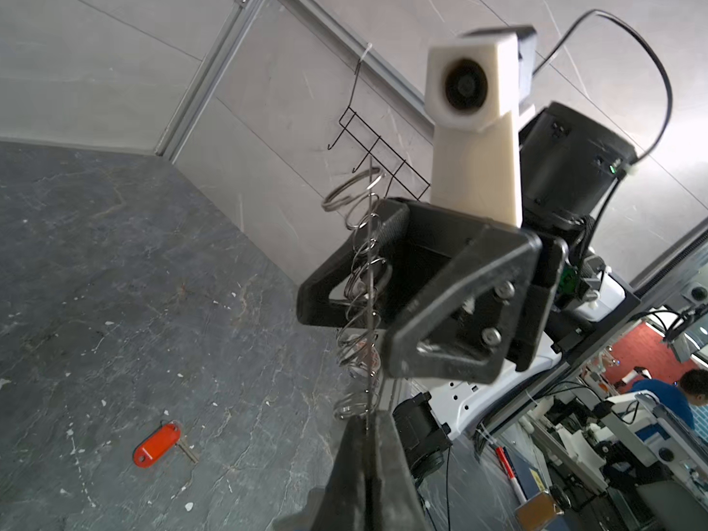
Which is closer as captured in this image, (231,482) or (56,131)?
(231,482)

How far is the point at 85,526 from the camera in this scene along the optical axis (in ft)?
0.957

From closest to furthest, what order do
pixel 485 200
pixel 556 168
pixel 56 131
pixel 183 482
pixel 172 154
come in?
pixel 485 200
pixel 556 168
pixel 183 482
pixel 56 131
pixel 172 154

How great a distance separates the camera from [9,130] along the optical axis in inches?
21.24

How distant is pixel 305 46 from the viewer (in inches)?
28.30

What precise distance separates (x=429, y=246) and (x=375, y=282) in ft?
0.111

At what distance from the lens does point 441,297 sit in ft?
0.366

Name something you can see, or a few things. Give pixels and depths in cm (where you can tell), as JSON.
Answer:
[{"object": "plate", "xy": [369, 297]}, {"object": "red-tagged key", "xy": [157, 444], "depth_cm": 36.3}]

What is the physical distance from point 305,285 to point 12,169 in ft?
2.013

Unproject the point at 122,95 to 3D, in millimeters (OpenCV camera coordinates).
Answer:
(-456, -317, 650)

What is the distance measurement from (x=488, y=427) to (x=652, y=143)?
666 mm

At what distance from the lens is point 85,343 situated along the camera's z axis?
0.391 metres

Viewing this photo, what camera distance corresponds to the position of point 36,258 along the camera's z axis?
425 mm

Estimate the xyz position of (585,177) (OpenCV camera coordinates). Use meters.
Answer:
(0.141, -0.050, 0.187)

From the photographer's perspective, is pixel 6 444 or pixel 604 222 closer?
pixel 6 444

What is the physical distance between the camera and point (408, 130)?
704 millimetres

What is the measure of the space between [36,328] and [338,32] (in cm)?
68.3

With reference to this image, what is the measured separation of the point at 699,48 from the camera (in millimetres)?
544
